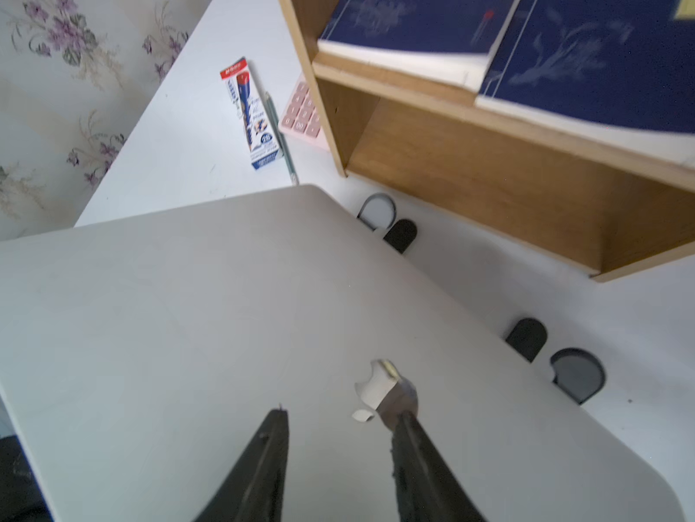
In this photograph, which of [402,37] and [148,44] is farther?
[148,44]

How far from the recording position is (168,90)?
496 mm

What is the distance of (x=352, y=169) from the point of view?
38.3 centimetres

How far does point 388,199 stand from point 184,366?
18.4cm

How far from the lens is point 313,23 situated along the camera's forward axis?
22.0 centimetres

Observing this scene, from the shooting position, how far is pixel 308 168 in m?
0.414

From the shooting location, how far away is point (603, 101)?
0.177 metres

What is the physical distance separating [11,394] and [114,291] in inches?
1.81

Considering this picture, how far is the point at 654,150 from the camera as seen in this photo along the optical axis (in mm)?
175

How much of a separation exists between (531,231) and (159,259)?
0.352 m

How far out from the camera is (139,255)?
5.81 inches

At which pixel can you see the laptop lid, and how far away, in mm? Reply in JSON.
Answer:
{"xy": [186, 338], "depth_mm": 126}

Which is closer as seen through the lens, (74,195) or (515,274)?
(515,274)

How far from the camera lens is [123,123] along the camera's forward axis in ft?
1.710

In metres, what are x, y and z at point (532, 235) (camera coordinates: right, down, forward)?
(0.201, -0.026, 0.329)

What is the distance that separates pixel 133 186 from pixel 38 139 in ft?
0.483

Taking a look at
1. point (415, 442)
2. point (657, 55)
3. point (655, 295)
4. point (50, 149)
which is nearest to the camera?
point (415, 442)

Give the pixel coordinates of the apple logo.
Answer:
(376,384)

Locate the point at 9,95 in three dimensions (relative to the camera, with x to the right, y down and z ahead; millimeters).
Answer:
(-474, -215, 384)
